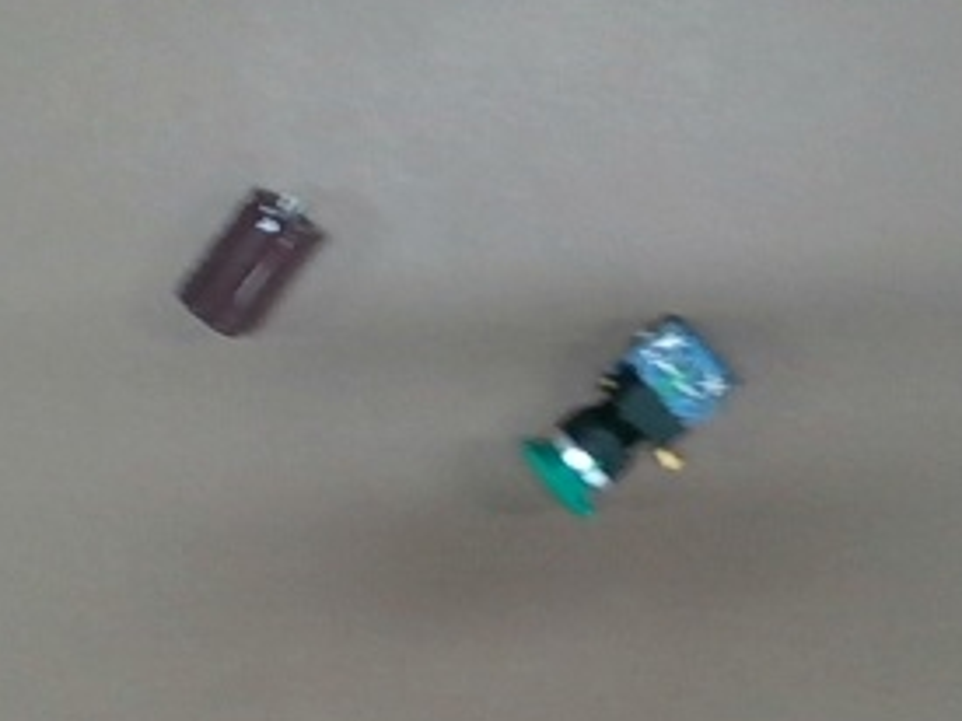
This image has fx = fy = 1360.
Input: After turning the printed photo 180 degrees, which side of the purple cylinder at pixel <250, 260> is the green-capped button at pixel <617, 418> on, left or right? Format: JSON
Output: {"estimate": "left"}
Input: Splitting the image down the middle, would the left piece hold more or less of the purple cylinder at pixel <250, 260> than the right piece? Format: JSON
Output: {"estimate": "more"}
Input: If fog creeps into the image from the bottom edge, which of the purple cylinder at pixel <250, 260> or the green-capped button at pixel <617, 418> is swallowed first? Format: JSON
Output: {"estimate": "the green-capped button"}
